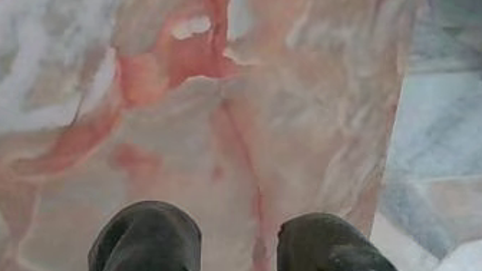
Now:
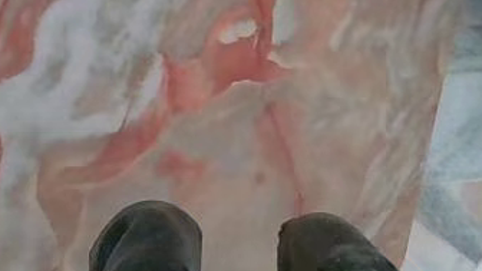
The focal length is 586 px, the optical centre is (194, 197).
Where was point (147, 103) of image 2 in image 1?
[99, 97]
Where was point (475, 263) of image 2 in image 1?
[439, 259]
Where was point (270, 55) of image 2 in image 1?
[225, 51]
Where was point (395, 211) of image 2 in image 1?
[356, 208]
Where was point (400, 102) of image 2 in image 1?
[360, 100]
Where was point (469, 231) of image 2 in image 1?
[434, 229]
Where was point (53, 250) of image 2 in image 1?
[7, 241]
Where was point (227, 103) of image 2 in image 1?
[183, 98]
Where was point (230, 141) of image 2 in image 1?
[186, 136]
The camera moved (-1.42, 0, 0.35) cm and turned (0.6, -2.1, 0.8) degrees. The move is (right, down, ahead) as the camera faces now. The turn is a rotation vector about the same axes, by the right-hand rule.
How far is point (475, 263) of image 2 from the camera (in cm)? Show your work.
Same point in image 1: (439, 259)
Lens distortion: small
Corrected for the turn = (439, 259) rotated by (-0.6, 2.1, -0.8) degrees = (466, 263)
Shift in x = 466 − 475 = -9 px, too small to triangulate
Depth by eye ≈ 93.2 cm
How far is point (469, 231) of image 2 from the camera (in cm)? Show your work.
Same point in image 1: (434, 229)
Lens distortion: small
Corrected for the turn = (434, 229) rotated by (-0.6, 2.1, -0.8) degrees = (460, 232)
Shift in x = 460 − 469 = -9 px, too small to triangulate
Depth by eye ≈ 96.6 cm
